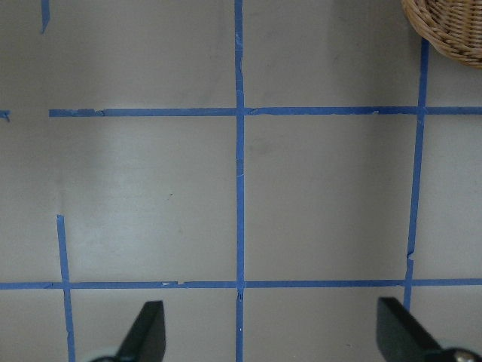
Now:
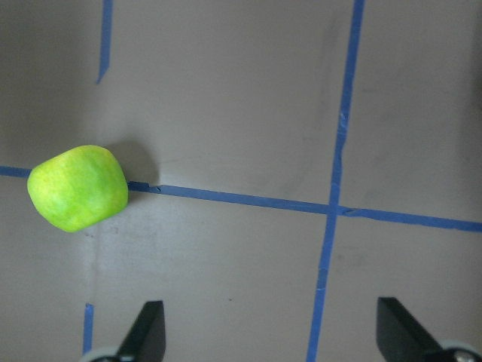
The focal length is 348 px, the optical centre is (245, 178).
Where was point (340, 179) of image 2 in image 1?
[242, 86]
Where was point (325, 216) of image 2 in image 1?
[235, 117]
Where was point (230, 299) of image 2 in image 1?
[171, 194]
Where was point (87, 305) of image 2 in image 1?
[58, 215]
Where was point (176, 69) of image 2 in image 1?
[103, 13]
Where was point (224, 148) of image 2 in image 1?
[150, 73]
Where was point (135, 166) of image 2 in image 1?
[81, 95]
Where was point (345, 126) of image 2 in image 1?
[240, 44]
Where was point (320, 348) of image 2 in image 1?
[247, 223]
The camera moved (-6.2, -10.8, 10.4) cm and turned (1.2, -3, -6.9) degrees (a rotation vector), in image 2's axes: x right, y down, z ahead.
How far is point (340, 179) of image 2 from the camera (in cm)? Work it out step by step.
Match in image 1: (242, 86)
Lens distortion: small
With the camera's turn undone = (242, 86) rotated by (-1.2, 3, 6.9) degrees = (271, 95)
Shift in y = 95 − 179 = -84 px
Pixels from centre = 95 − 178 = -83 px
Depth = (focal length × move down − pixels from centre × move ahead) / shift = (348 × (-10.8) − (-83) × 10.4) / (-84) = (-3758.4 − (-863.2)) / (-84) = -2895.2 / (-84) = 34.5 cm
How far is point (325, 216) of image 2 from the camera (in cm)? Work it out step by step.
Match in image 1: (235, 117)
Lens distortion: small
With the camera's turn undone = (235, 117) rotated by (-1.2, 3, 6.9) degrees = (260, 125)
Shift in y = 125 − 216 = -91 px
Pixels from centre = 125 − 178 = -53 px
Depth = (focal length × move down − pixels from centre × move ahead) / shift = (348 × (-10.8) − (-53) × 10.4) / (-91) = (-3758.4 − (-551.2)) / (-91) = -3207.2 / (-91) = 35.2 cm
